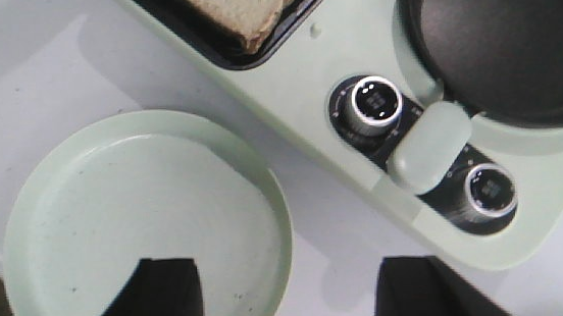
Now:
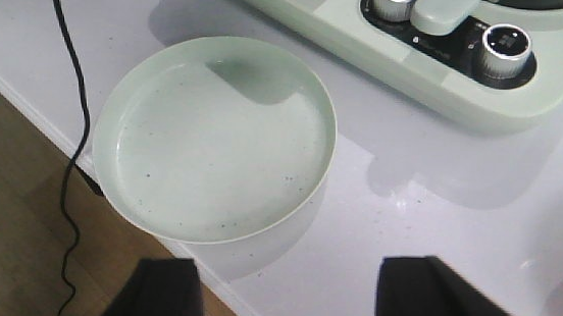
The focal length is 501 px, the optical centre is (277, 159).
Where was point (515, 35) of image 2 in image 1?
[501, 181]
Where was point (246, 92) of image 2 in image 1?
[190, 178]
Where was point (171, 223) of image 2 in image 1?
out of view
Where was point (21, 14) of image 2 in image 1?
out of view
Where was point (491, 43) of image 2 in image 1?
[473, 190]
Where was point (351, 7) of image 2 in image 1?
[317, 109]
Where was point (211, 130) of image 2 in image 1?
[149, 230]
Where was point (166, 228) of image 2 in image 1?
out of view
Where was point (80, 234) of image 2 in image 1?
hidden
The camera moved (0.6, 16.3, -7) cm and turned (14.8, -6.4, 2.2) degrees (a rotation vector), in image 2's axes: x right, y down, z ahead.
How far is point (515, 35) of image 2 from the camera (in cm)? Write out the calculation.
In image 1: (501, 181)
Lens distortion: small
Without the rotation = (501, 181) rotated by (-14.8, 6.4, -2.2) degrees = (588, 310)
Parallax in y = 310 - 35 = 275 px
Pixels from centre = 310 - 159 = 151 px
Depth = (focal length · move down - pixels from centre · move ahead) / parallax = (501 · 16.3 - 151 · (-7)) / 275 = (8166.3 - (-1057)) / 275 = 9223.3 / 275 = 33.5 cm
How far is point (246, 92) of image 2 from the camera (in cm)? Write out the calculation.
In image 1: (190, 178)
Lens distortion: small
Without the rotation = (190, 178) rotated by (-14.8, 6.4, -2.2) degrees = (248, 313)
Parallax in y = 313 - 92 = 221 px
Pixels from centre = 313 - 159 = 154 px
Depth = (focal length · move down - pixels from centre · move ahead) / parallax = (501 · 16.3 - 154 · (-7)) / 221 = (8166.3 - (-1078)) / 221 = 9244.3 / 221 = 41.8 cm
